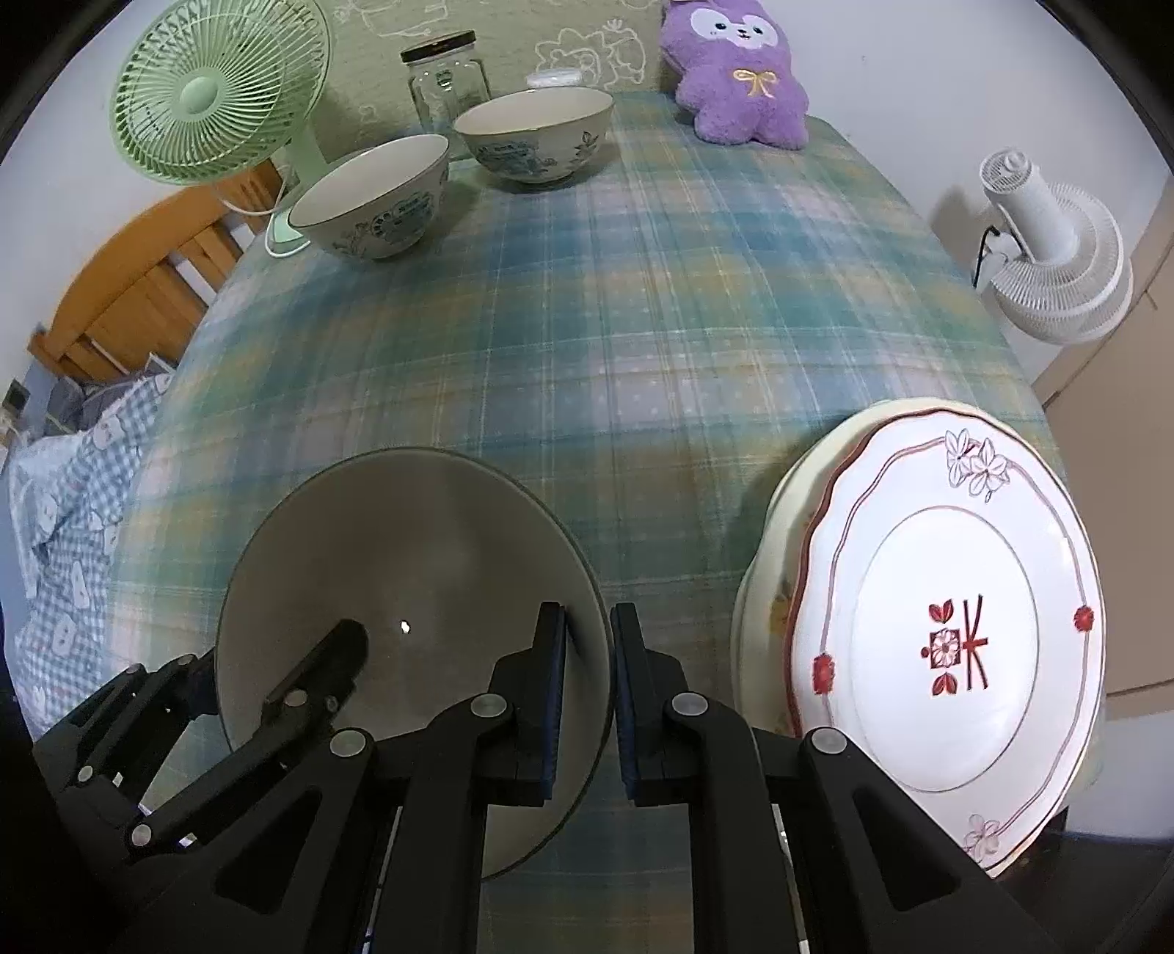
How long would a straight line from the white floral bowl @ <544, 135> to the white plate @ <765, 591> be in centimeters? ~29.9 cm.
